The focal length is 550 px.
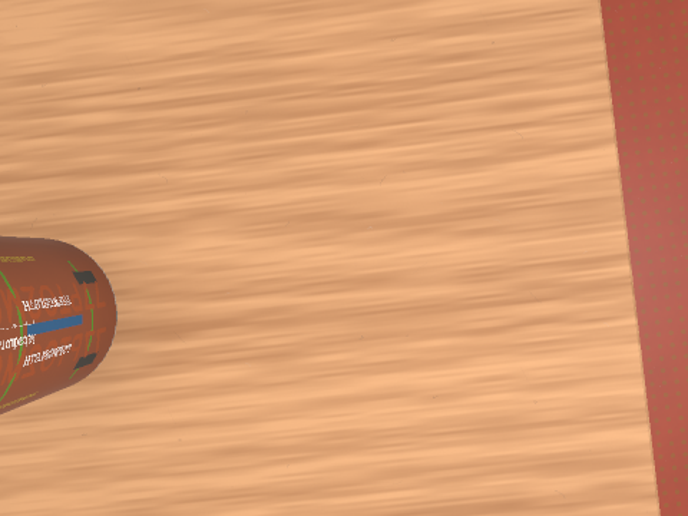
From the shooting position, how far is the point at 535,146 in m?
0.258

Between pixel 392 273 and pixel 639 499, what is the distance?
15.9cm

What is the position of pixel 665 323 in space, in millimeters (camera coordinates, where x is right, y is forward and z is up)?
(545, 909, -110)

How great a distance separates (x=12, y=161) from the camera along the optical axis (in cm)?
27.9

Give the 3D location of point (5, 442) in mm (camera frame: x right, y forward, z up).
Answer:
(-167, 280, -91)

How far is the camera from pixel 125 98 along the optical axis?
0.899ft

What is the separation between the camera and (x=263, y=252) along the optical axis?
0.269 m

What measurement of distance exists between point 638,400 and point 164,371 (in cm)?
22.8

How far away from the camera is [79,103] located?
276mm

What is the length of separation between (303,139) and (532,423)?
0.573ft

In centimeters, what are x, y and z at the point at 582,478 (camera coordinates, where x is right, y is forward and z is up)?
(11.4, 25.7, -10.5)

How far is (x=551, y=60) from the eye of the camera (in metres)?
0.258

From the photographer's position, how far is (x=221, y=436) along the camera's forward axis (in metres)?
0.271

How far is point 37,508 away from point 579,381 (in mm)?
271

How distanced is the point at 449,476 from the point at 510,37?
212 mm

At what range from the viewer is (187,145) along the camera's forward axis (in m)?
0.272

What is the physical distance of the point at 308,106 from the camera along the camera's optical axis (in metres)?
0.267
